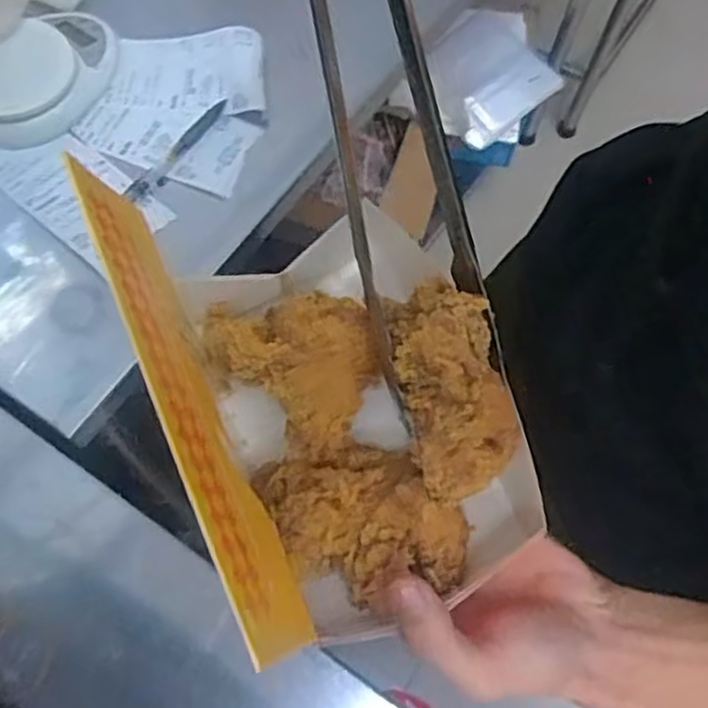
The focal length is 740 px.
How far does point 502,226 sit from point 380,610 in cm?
172.3

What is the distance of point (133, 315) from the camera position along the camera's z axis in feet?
0.769

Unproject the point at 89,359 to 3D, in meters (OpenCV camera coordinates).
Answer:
(-0.201, 0.004, 0.560)

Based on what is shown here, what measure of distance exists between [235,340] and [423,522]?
120 mm

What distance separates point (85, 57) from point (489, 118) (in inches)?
33.85

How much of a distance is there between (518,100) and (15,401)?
1108mm

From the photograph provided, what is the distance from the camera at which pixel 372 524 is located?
0.319 m

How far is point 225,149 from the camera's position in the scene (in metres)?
0.631

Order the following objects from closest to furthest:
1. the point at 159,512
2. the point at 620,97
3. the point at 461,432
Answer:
the point at 461,432, the point at 159,512, the point at 620,97

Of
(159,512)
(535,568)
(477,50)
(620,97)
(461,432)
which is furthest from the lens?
(620,97)

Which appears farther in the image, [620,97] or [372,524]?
[620,97]

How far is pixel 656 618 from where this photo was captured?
1.129ft

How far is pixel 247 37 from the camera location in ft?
2.138

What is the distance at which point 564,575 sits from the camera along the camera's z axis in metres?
0.347

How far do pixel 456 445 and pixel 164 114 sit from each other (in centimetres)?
47.0

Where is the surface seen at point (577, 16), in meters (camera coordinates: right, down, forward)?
(0.446, -0.672, 1.465)

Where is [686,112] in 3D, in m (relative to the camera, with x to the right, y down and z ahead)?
(1.018, -0.740, 2.252)

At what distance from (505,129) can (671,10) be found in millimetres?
1091

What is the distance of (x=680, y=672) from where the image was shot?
0.335 metres

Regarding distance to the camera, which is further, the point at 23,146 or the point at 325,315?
the point at 23,146

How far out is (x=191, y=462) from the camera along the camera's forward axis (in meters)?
0.219

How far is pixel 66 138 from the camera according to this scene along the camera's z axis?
2.075ft
